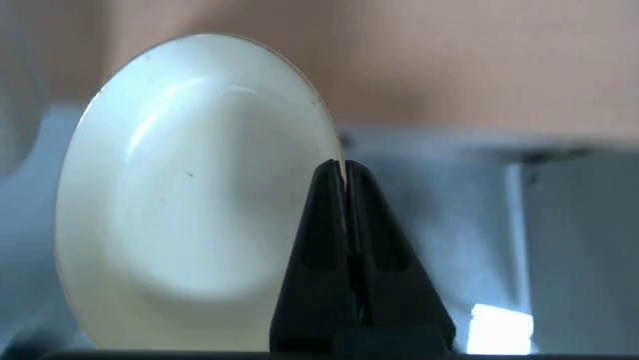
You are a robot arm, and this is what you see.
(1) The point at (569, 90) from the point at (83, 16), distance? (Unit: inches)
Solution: I get 13.9 in.
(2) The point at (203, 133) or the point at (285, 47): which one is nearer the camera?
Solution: The point at (203, 133) is closest.
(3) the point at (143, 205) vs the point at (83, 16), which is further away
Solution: That would be the point at (83, 16).
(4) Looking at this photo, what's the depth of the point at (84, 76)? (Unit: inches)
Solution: The point at (84, 76) sits about 10.4 in away.
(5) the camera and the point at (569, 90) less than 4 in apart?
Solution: no
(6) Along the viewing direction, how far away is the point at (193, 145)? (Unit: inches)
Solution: Somewhere near 7.0 in.
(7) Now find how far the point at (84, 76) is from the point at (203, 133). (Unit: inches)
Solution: It comes to 6.6 in.
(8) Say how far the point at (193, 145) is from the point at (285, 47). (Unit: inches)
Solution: Approximately 3.4 in.
